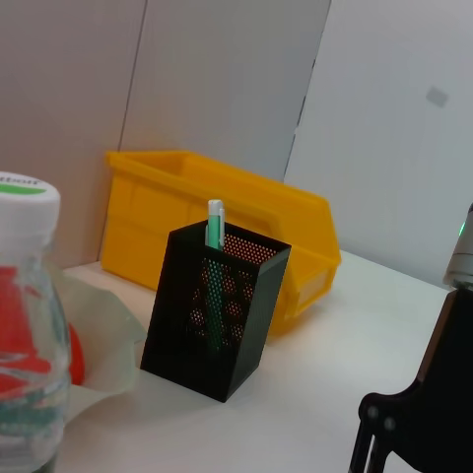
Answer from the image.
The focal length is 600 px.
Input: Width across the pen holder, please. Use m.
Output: ~0.094 metres
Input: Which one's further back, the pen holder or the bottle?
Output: the pen holder
